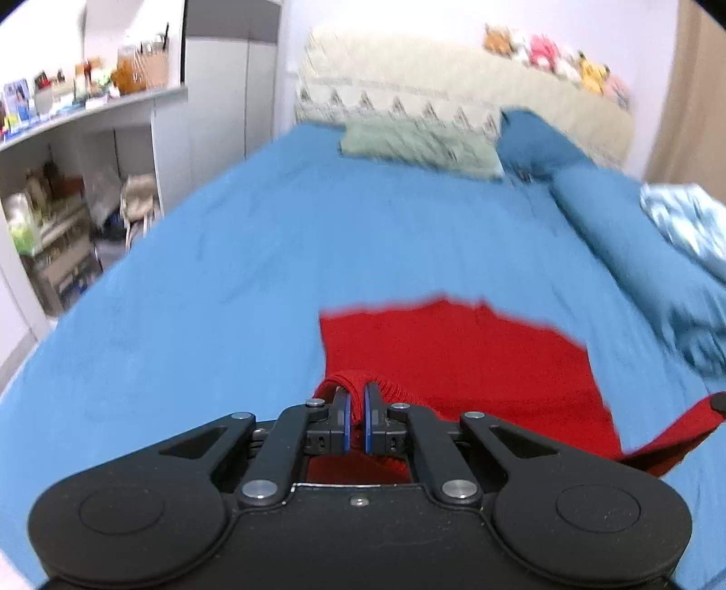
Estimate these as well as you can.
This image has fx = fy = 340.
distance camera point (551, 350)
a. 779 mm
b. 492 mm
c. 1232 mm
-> b.
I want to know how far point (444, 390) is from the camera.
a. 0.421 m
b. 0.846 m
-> a.
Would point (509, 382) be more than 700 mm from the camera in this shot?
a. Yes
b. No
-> b.
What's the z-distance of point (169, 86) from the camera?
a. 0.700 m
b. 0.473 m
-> a.
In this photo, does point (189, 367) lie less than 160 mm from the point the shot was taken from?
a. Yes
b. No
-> b.
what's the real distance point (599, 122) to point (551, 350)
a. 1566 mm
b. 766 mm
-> a.
